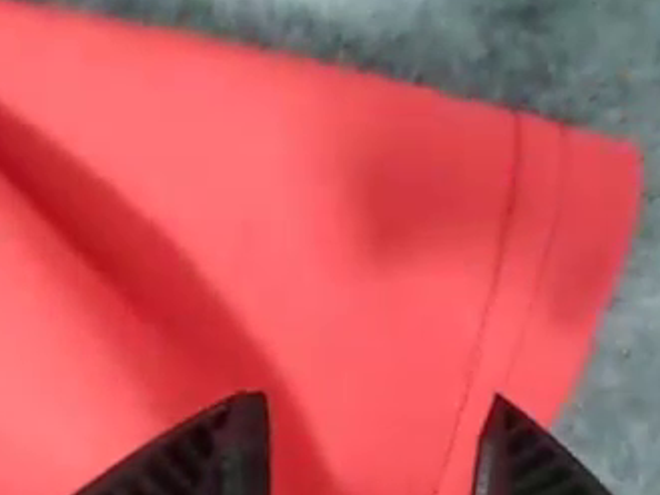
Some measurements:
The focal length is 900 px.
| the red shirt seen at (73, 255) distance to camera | 15.9 cm. |
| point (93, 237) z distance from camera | 16.0 cm. |
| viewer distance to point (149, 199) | 15.8 cm. |
